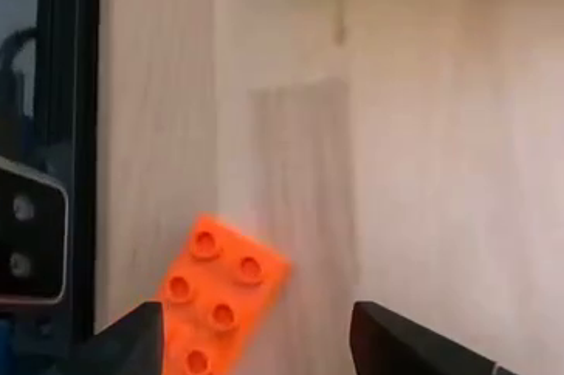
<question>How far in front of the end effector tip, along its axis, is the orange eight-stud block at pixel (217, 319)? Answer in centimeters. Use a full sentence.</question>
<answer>To be level with the orange eight-stud block at pixel (217, 319), the gripper must still advance 4.4 centimeters.</answer>
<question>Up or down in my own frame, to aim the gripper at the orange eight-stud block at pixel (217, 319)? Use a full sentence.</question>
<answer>For pointing at the orange eight-stud block at pixel (217, 319), the required vertical shift in gripper coordinates is down.</answer>
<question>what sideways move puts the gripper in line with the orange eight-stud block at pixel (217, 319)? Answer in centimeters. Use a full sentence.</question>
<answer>Seen from the wrist camera, the orange eight-stud block at pixel (217, 319) is offset from the fingertips by 1.1 centimeters to the left.</answer>
